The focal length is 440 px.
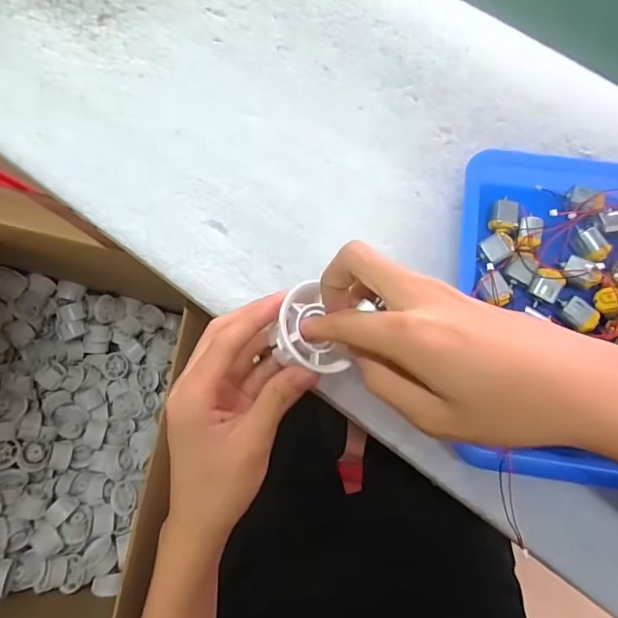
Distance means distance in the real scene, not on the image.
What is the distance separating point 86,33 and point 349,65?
0.232 metres

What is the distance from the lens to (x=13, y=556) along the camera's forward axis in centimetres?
82.6

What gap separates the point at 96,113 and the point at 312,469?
16.61 inches

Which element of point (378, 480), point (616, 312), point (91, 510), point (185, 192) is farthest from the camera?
point (91, 510)

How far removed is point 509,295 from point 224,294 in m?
0.204

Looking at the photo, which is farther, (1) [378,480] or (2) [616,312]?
(1) [378,480]

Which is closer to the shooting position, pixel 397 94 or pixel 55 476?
pixel 397 94

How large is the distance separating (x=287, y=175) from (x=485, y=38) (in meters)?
0.210

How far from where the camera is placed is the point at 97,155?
1.137 ft

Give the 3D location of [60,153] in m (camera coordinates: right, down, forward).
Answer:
(-0.205, -0.128, 0.346)

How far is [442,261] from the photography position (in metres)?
0.330

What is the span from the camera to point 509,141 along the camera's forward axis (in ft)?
1.130

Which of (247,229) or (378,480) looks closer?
(247,229)

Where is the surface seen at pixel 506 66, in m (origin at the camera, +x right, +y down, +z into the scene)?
(0.164, -0.202, 0.352)

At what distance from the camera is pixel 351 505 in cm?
50.5

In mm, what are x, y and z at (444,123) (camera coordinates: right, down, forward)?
(109, -151, 346)

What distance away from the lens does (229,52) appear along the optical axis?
13.93 inches

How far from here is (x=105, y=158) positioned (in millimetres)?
347

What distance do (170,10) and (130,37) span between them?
0.043 metres

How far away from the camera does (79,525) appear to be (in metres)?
0.848

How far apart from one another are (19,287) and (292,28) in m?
0.728

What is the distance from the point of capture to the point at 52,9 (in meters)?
0.359

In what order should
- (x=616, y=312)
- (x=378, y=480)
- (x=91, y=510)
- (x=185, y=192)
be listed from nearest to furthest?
(x=616, y=312) → (x=185, y=192) → (x=378, y=480) → (x=91, y=510)
